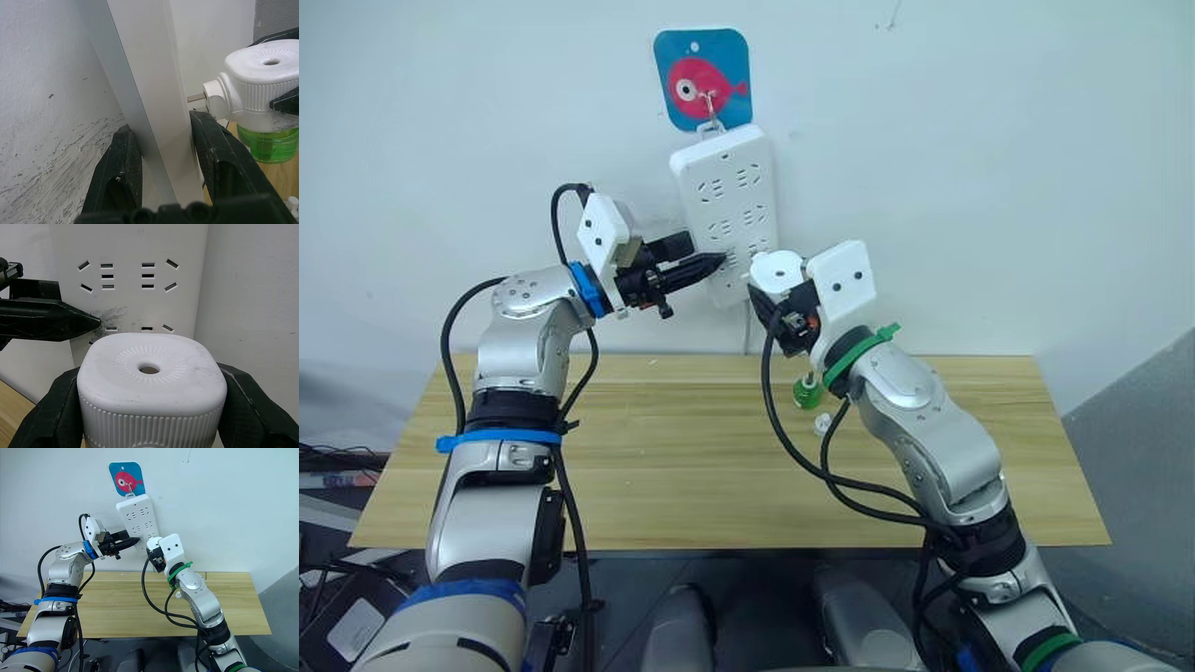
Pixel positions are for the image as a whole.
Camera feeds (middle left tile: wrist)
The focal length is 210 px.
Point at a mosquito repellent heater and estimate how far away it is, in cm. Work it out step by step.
Location: (151, 381)
Edge pixels: (80, 405), (224, 405)
Apparent size = 224 - 80 = 144 px
True size ≈ 4.9 cm
Distance = focal length × true size / apparent size = 210 × 4.9 / 144 = 7.1 cm
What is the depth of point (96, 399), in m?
0.066
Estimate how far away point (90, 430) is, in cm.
7.5
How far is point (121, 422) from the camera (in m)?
0.066
